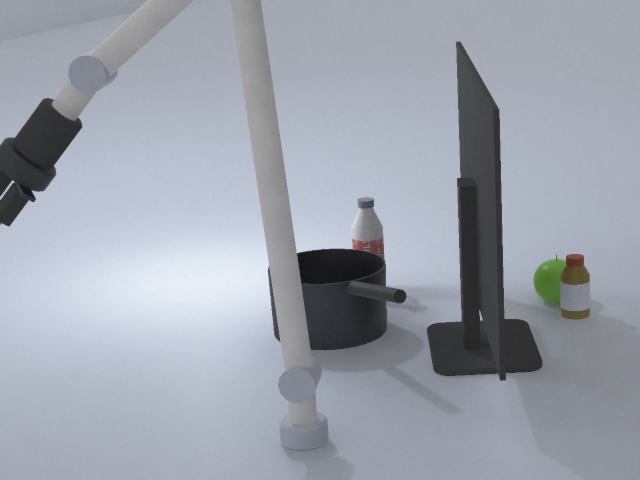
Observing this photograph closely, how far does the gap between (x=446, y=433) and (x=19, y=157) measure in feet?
2.29

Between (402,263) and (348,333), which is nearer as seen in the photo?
(348,333)

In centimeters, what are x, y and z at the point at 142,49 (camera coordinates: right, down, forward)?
(-74.2, -79.6, 577.1)

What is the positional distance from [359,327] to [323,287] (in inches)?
3.80

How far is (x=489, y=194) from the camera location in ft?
6.33

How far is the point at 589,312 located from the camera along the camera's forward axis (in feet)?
7.72

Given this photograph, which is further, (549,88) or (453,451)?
(549,88)

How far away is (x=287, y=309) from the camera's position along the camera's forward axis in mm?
1859

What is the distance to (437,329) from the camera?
7.567 feet

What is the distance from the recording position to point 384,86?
459.2cm

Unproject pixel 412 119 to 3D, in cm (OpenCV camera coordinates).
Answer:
(27.1, -35.3, 404.1)

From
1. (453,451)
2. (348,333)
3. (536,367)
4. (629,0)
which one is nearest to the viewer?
(453,451)

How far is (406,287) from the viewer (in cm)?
255.9

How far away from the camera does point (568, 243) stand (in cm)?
276.4

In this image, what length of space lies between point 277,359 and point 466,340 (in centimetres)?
30.8

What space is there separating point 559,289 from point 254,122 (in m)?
0.81

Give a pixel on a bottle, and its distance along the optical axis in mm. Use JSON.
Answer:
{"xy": [575, 288], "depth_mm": 2326}

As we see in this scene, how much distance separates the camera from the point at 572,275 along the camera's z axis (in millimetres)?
2324
